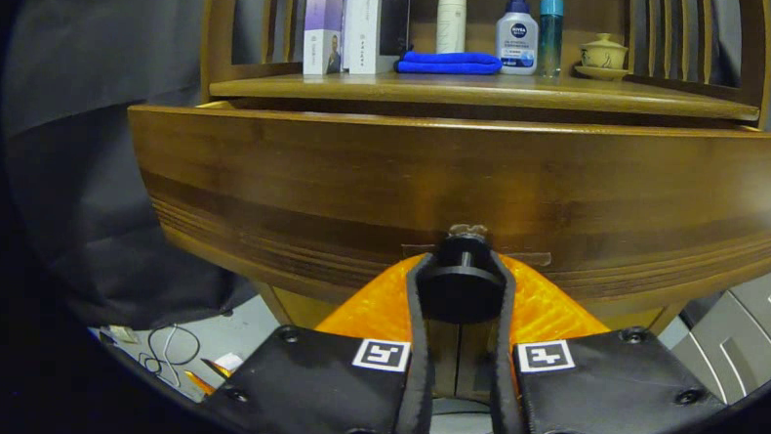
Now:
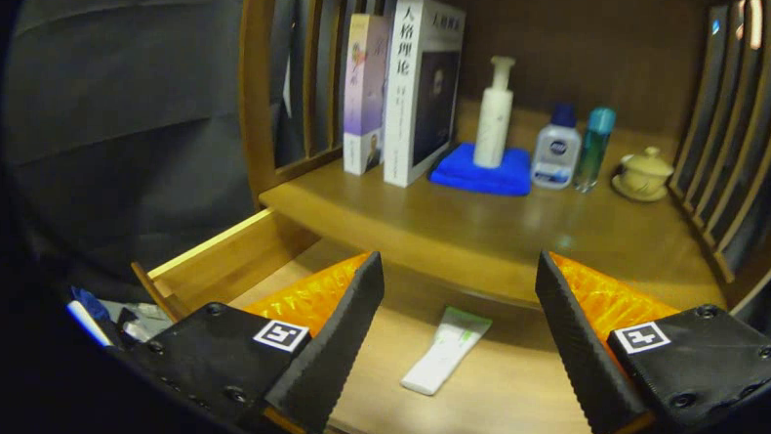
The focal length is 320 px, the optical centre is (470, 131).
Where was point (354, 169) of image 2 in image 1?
[315, 68]
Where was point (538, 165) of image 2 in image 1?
[502, 51]
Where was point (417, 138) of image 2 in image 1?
[381, 30]
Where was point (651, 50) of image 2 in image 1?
out of view
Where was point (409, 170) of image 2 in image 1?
[376, 57]
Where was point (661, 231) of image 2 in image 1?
[638, 88]
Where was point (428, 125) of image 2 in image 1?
[390, 25]
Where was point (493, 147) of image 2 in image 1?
[455, 40]
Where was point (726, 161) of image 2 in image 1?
[675, 21]
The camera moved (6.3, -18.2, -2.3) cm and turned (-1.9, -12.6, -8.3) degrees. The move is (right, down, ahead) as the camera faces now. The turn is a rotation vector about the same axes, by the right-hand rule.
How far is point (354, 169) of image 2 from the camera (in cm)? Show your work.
Same point in image 1: (315, 68)
Lens distortion: too large to triangulate
Depth by eye ≈ 41.5 cm
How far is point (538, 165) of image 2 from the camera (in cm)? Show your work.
Same point in image 1: (502, 51)
Lens distortion: too large to triangulate
Depth by eye ≈ 43.7 cm
